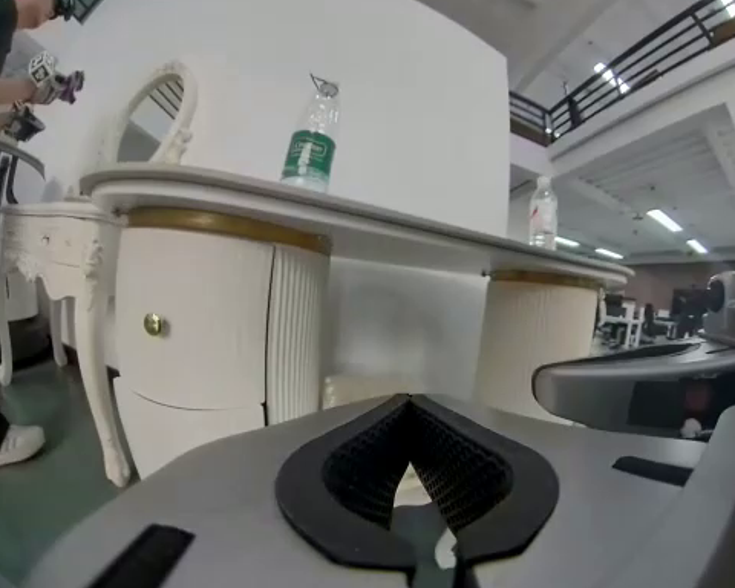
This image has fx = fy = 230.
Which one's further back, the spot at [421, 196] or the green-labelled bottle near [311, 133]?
The spot at [421, 196] is farther.

